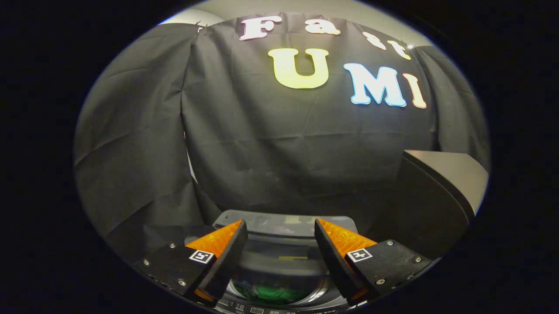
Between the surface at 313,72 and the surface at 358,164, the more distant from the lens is the surface at 358,164.
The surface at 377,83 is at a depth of 54.5 cm.
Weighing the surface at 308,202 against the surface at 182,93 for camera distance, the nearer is the surface at 182,93.
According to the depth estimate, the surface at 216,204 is 76.1 cm from the camera.
